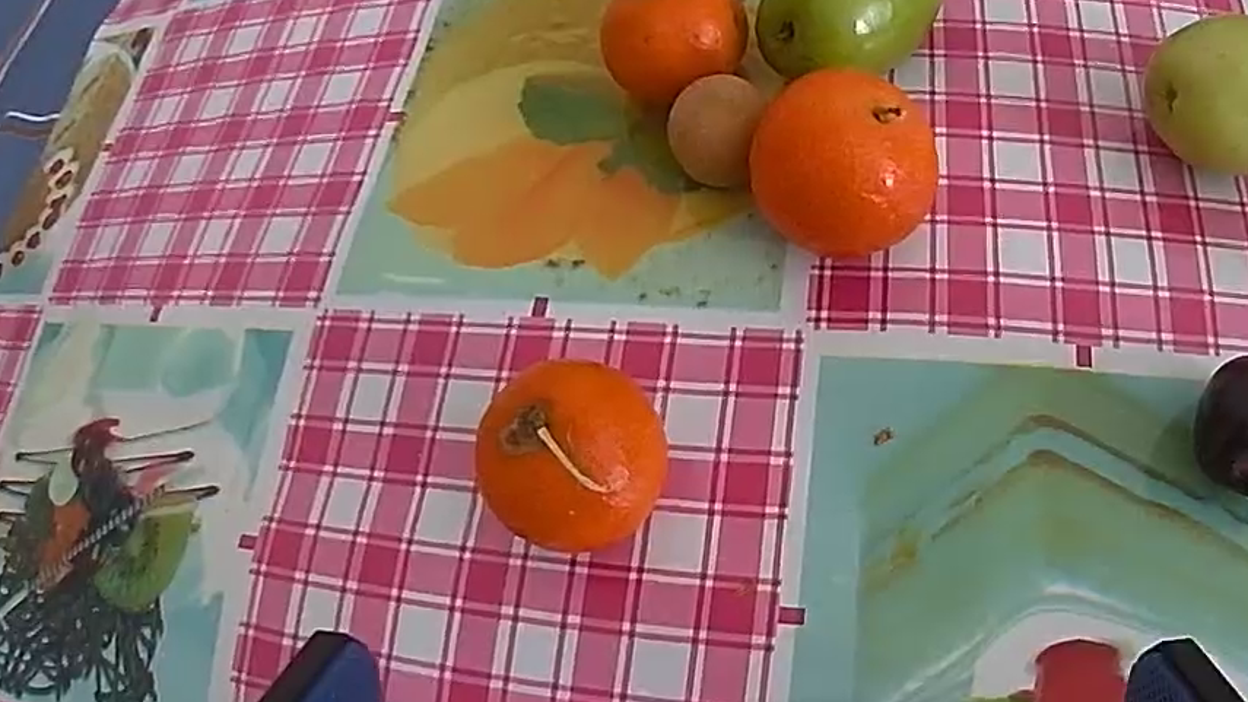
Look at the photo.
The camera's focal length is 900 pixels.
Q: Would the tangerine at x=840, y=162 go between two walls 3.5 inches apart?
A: Yes
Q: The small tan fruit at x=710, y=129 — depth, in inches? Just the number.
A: 7.8
